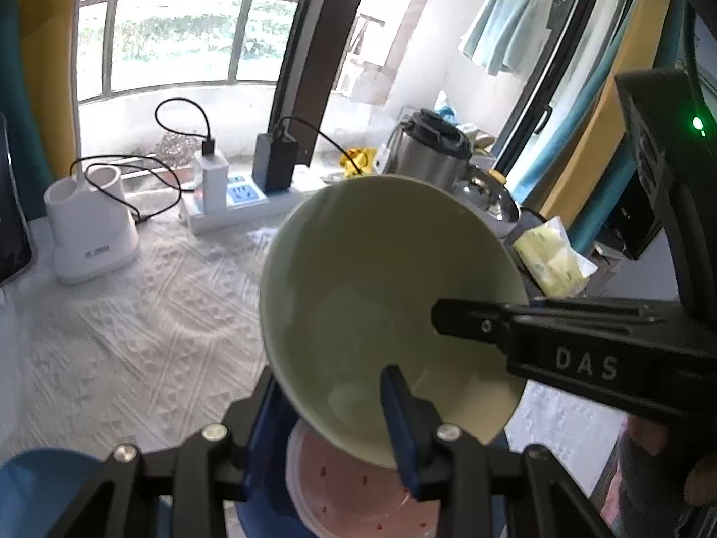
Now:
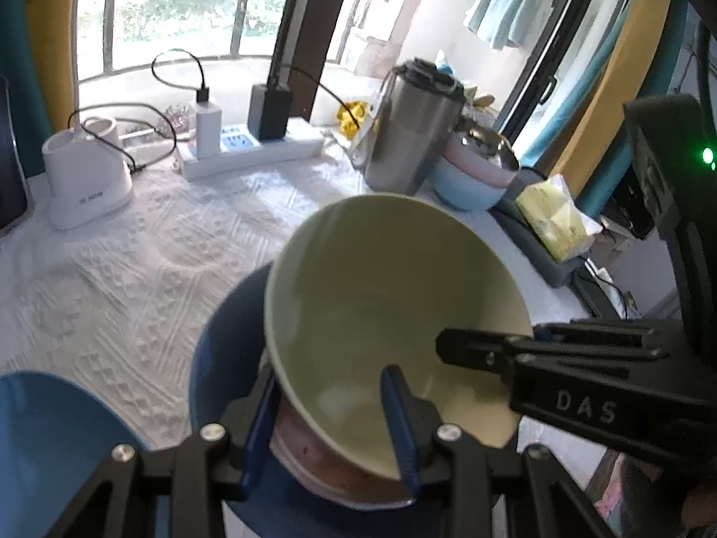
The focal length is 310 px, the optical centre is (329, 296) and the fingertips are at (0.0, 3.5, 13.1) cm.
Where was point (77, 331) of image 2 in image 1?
[95, 395]
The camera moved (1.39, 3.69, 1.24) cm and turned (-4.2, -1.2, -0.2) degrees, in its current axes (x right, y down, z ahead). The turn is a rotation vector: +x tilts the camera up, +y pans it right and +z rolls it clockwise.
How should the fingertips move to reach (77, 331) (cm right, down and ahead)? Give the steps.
Match in image 1: (95, 395)
Lens distortion: too large to triangulate
Estimated depth ≈ 17.7 cm
Right of the camera ≈ -19.2 cm
Down from the camera ≈ 2.6 cm
From the fingertips = (right, down, depth) − fingertips = (-19.2, 2.6, 17.7) − (0.0, 3.5, 13.1) = (-19.2, -0.9, 4.6) cm
If I closed now, would that point be between the fingertips? no
